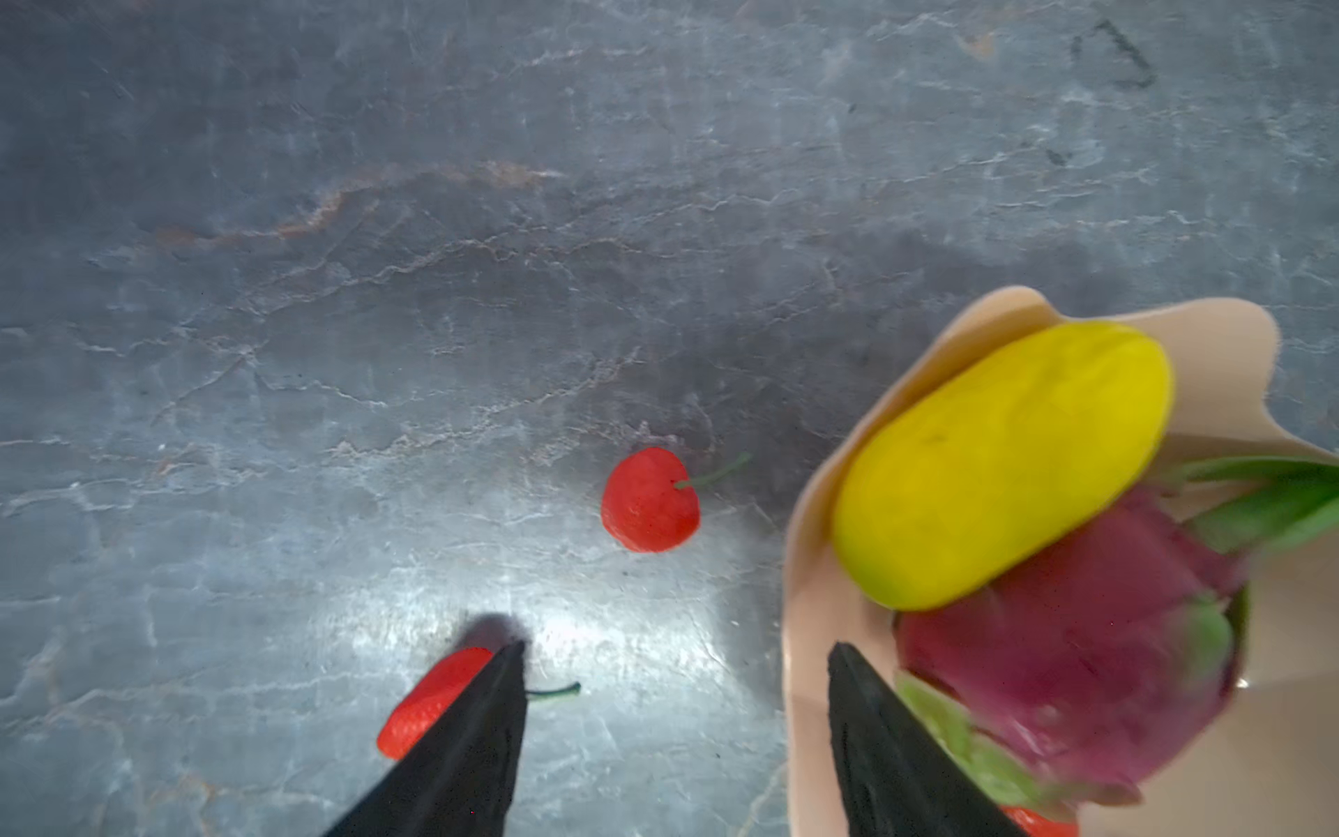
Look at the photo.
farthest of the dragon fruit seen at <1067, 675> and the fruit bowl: The fruit bowl.
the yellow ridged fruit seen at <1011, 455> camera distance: 0.126 meters.
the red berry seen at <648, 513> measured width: 0.035 meters.
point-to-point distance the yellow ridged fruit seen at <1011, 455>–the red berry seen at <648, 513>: 0.115 meters.
